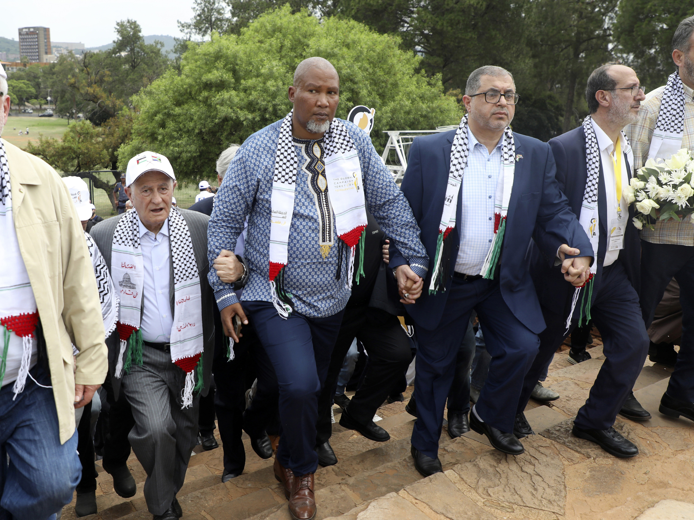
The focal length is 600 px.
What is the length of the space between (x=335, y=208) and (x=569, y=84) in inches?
1304

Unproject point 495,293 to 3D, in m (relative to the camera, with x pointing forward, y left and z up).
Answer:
(3.57, -0.87, -0.20)

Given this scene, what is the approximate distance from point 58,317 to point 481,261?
2.22 m

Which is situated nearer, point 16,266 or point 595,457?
point 16,266

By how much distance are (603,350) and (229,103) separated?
681 inches

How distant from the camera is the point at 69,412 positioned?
2.52 meters

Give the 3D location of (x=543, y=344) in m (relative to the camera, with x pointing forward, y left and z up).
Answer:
(3.87, -1.26, -0.54)

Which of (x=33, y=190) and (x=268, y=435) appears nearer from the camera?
(x=33, y=190)

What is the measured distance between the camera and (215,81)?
64.9 ft

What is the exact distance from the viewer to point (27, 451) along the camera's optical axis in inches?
97.2

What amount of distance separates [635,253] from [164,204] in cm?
295

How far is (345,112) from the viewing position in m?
20.8

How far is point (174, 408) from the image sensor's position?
143 inches

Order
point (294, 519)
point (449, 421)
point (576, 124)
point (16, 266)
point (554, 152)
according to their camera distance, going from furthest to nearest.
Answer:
point (576, 124) > point (449, 421) > point (554, 152) > point (294, 519) > point (16, 266)

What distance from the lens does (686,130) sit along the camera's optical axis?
4.07 m

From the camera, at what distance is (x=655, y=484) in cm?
331

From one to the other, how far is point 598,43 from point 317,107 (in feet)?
110

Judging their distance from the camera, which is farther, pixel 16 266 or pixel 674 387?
pixel 674 387

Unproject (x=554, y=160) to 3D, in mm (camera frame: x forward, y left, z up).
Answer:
(3606, -1236, 595)

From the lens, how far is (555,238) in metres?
3.52

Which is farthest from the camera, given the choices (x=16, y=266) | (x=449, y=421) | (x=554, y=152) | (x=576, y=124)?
(x=576, y=124)

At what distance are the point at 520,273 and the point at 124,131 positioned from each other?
2630 cm

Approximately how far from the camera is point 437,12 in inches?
1239
